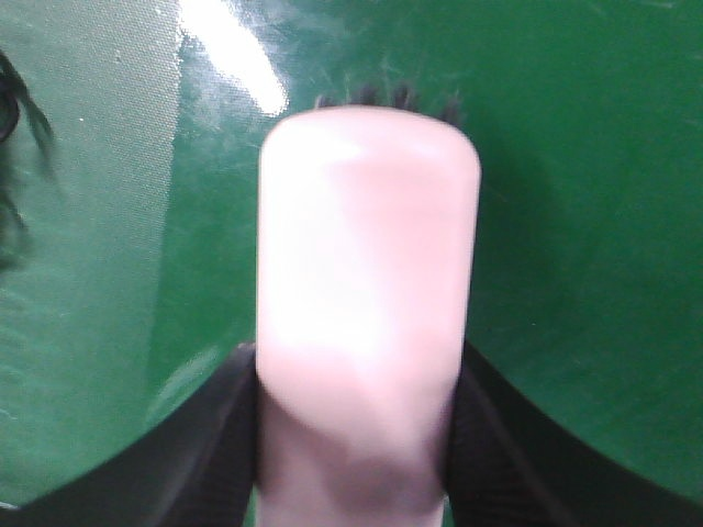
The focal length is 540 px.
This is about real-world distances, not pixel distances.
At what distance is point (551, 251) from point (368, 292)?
0.14 m

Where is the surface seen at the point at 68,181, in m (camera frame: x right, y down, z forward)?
(-0.118, -0.028, 0.231)

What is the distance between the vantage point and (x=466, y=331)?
0.763 ft

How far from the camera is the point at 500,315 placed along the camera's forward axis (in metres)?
0.23

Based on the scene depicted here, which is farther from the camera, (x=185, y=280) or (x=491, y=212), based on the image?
(x=185, y=280)

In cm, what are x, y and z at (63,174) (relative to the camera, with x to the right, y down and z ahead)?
(-12.0, -3.1, 23.0)

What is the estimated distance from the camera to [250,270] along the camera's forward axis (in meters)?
0.23

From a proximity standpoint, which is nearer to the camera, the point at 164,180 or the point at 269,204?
the point at 269,204

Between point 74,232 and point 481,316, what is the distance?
0.18 m

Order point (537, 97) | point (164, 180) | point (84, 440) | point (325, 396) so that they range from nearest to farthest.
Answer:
point (325, 396) < point (537, 97) < point (164, 180) < point (84, 440)

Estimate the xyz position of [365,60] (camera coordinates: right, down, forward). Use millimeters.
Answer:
(6, -71, 206)

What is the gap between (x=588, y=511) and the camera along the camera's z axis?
0.07m

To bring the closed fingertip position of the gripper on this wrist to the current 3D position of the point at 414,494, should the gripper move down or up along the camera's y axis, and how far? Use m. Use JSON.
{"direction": "down", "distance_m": 0.018}

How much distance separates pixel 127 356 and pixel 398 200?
0.20 metres

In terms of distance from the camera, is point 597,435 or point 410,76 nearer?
point 410,76

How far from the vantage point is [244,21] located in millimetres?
206

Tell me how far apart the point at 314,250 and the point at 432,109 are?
12.8 centimetres

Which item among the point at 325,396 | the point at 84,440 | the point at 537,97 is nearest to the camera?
the point at 325,396

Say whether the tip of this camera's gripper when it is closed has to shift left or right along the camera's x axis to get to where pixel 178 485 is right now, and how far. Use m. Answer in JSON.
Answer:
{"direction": "left", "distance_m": 0.024}

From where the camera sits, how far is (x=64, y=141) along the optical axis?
22.6 cm

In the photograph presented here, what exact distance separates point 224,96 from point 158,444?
0.16 m

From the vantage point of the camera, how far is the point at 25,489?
0.922ft

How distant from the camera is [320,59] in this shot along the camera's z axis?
0.21m

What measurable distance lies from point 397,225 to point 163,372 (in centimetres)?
19.1

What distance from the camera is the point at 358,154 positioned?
0.10m

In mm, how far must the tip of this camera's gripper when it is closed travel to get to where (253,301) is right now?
123

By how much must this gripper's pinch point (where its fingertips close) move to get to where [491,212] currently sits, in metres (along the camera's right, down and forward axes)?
(0.056, -0.044, 0.097)
